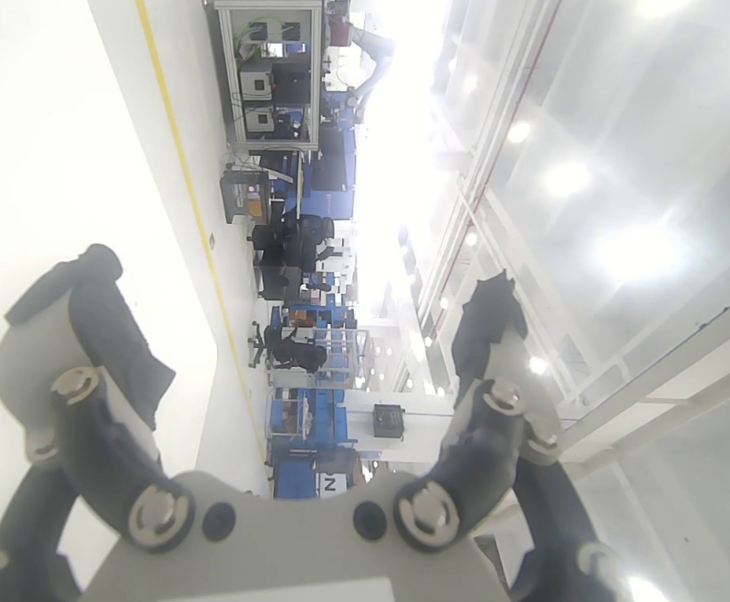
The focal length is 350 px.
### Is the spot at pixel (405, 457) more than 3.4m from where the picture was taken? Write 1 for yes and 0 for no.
1

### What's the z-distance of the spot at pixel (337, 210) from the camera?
4.3m

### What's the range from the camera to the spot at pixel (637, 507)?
4.9m

